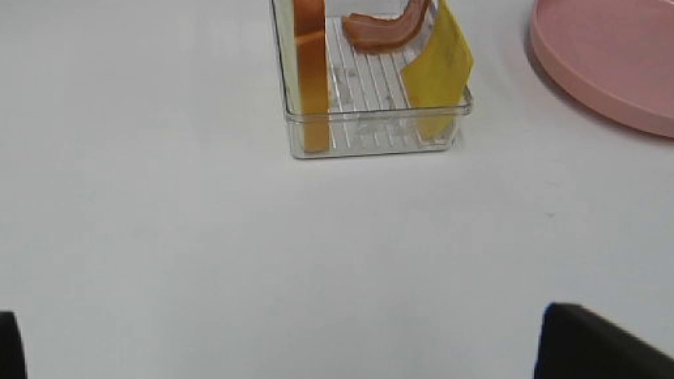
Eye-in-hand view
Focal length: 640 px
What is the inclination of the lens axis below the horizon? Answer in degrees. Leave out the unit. 50
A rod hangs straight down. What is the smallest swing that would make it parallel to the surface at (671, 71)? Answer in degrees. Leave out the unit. 89
